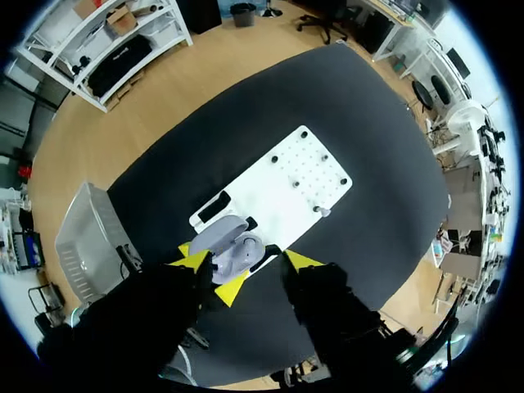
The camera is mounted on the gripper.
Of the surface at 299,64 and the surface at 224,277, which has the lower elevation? The surface at 299,64
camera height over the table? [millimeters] 321 mm
